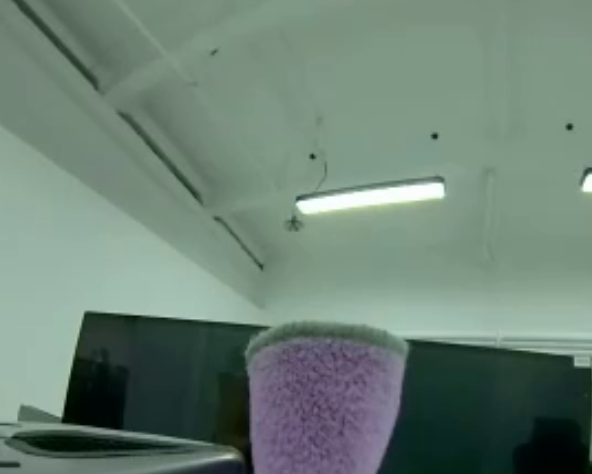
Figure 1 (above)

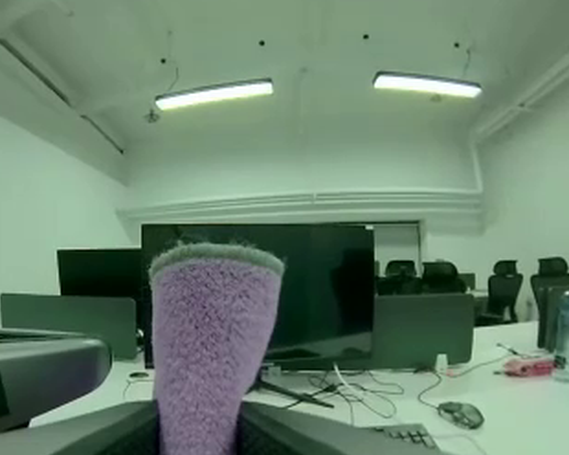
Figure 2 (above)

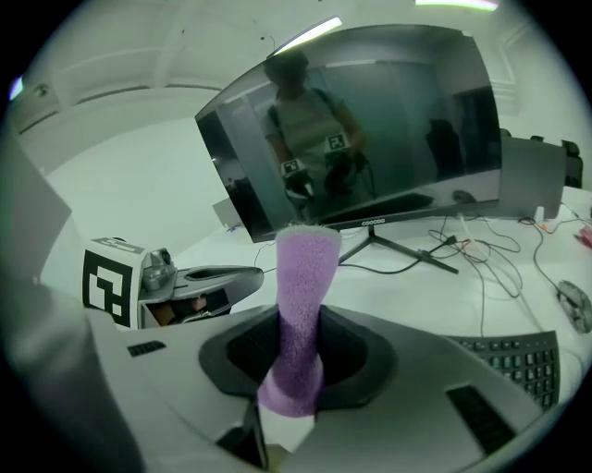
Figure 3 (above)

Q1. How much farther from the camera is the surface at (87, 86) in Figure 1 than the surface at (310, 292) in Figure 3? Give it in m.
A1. 2.53 meters.

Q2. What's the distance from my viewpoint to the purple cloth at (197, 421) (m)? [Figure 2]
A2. 0.08 meters.

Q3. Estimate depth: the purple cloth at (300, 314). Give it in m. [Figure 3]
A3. 0.09 meters.

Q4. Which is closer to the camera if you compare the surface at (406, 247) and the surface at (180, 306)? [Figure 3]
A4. The surface at (180, 306).

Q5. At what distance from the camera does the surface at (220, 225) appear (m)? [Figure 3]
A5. 1.38 meters.

